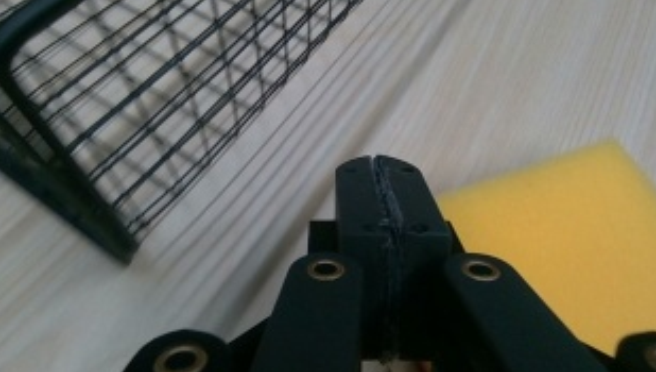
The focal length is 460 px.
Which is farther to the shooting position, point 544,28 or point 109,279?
point 544,28

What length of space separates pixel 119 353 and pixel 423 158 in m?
0.104

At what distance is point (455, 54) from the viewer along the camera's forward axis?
0.174 meters

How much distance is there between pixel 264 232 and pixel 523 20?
0.451ft

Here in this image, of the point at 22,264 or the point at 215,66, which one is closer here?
the point at 22,264

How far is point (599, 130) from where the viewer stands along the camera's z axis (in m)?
0.161

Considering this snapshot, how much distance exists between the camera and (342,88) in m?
0.163

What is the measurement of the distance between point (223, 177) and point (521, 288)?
100 mm

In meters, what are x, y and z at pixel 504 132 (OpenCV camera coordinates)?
(0.061, -0.019, 0.158)

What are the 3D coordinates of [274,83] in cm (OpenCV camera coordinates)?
(-1.9, -3.6, 16.1)

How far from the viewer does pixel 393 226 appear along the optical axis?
0.260ft

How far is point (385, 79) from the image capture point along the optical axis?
0.166 m

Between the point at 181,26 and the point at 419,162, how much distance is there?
0.102m

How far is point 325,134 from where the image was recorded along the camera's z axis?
154mm

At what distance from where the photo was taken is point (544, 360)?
0.053 m

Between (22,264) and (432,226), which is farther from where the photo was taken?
(22,264)

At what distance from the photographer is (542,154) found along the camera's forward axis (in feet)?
0.510

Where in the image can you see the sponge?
[587,251]
